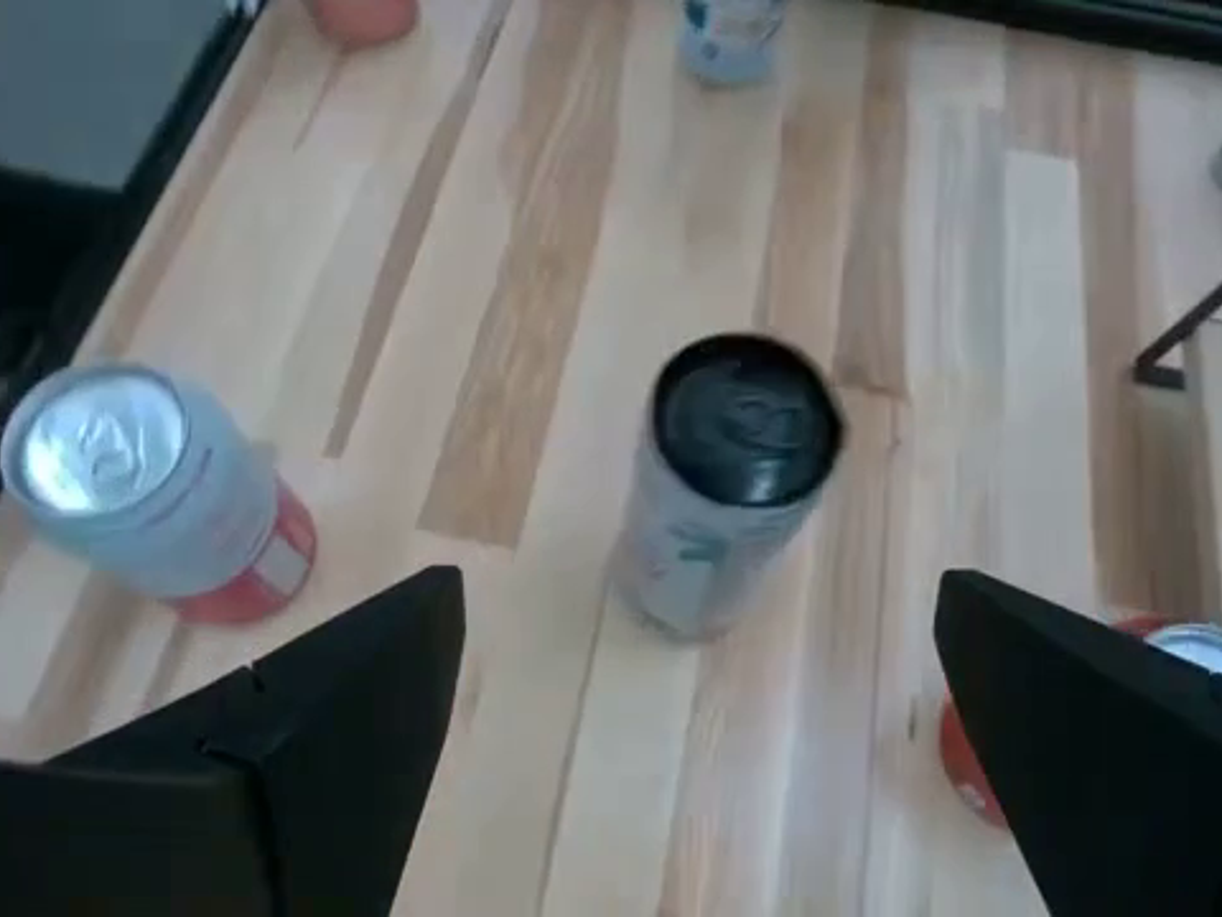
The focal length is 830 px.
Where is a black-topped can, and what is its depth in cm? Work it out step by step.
Location: (747, 429)
Edge pixels: (642, 445), (799, 524)
Size in the image = √((799 − 642)² + (524 − 445)²) = 176 px
Real size ≈ 4.9 cm
Depth = focal length × real size ÷ size in the image = 830 × 4.9 ÷ 176 = 23.1 cm
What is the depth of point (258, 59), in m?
0.480
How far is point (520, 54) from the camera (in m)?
0.491
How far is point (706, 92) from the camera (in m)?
0.487
